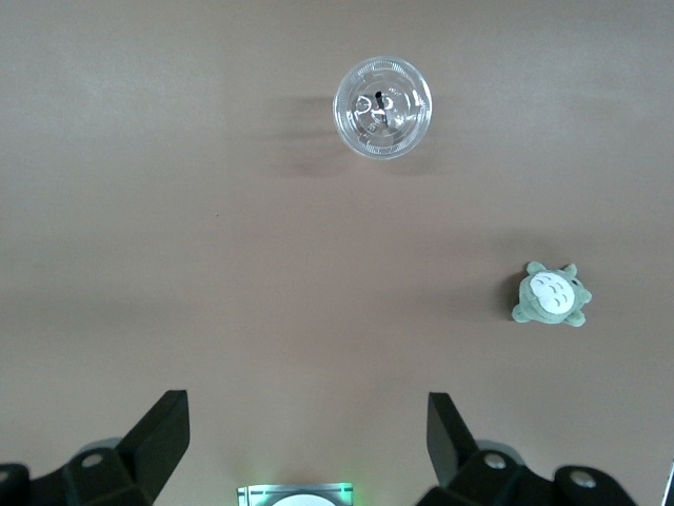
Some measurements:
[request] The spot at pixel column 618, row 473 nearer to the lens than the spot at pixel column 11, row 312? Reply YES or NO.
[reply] NO.
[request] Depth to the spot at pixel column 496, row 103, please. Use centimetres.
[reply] 54.9
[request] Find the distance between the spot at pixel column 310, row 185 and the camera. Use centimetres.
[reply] 56.3
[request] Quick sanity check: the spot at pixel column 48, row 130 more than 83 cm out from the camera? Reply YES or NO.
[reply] NO.
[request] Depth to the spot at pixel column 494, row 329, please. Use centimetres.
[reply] 63.4
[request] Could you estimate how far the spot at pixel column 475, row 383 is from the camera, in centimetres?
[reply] 65.7
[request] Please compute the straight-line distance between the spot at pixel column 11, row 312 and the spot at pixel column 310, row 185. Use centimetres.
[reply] 47.1
